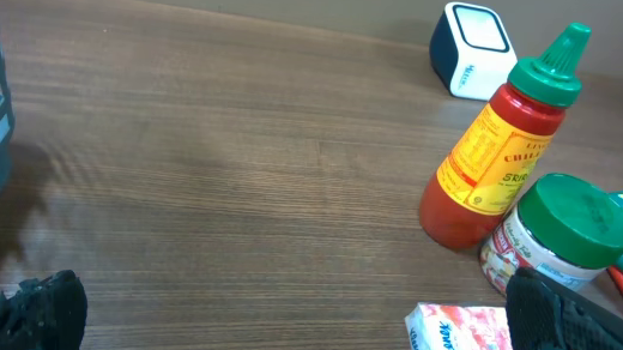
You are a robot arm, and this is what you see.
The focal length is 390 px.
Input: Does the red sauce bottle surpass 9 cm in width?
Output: No.
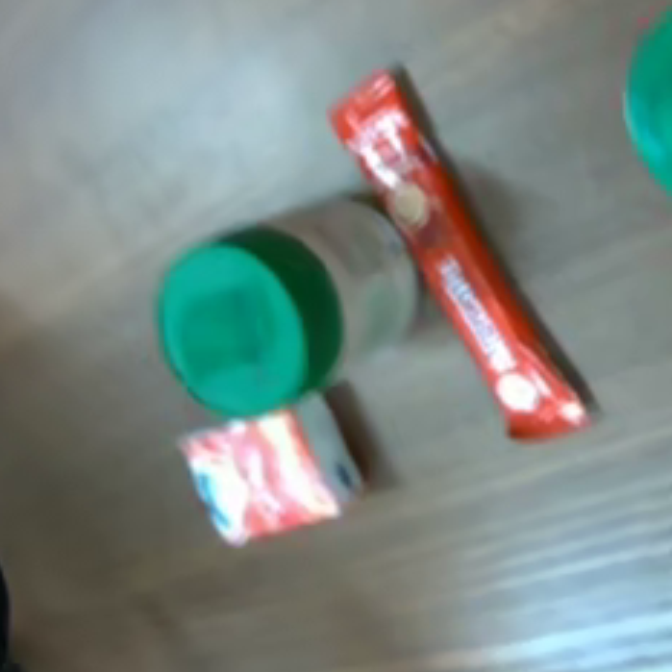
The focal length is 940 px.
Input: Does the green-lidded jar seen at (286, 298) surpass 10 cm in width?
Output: No.
